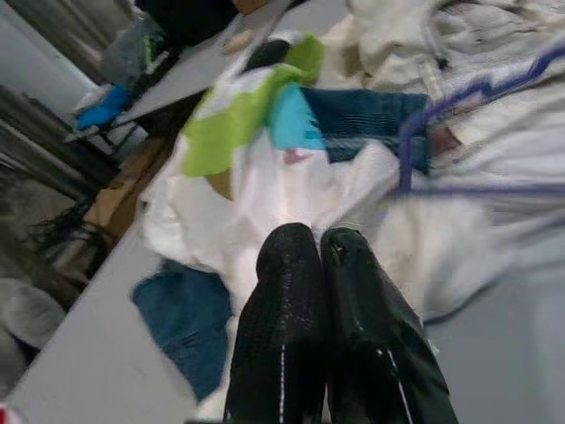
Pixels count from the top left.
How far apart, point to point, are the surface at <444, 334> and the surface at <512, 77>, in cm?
20.1
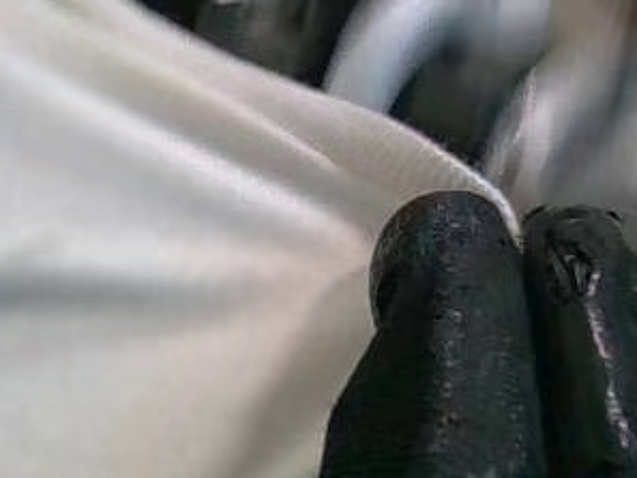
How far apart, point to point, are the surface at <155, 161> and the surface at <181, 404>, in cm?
3.9
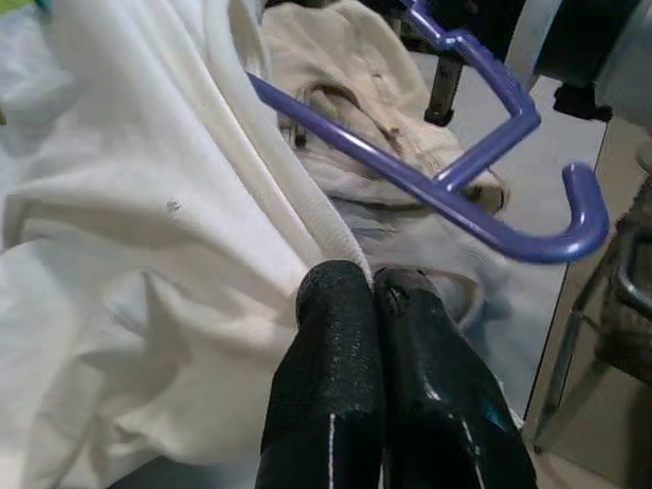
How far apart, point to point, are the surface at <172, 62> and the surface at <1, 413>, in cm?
13.8
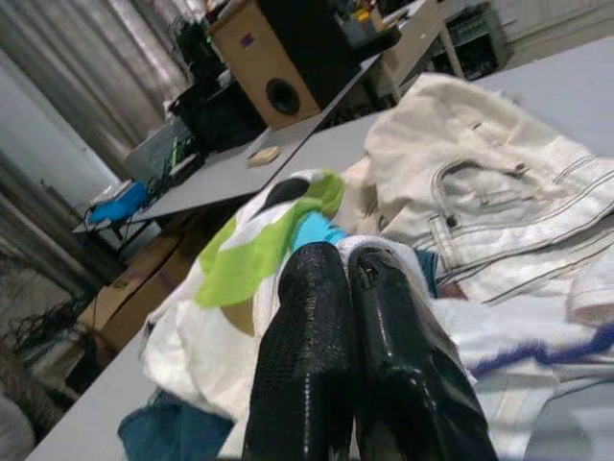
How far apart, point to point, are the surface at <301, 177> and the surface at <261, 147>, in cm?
70.4
